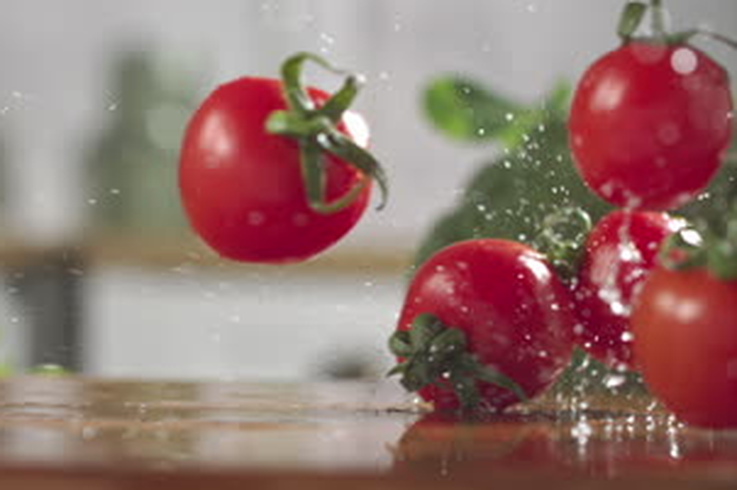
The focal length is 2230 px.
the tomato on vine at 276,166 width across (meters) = 0.04
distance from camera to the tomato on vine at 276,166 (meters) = 0.47
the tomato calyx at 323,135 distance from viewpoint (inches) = 18
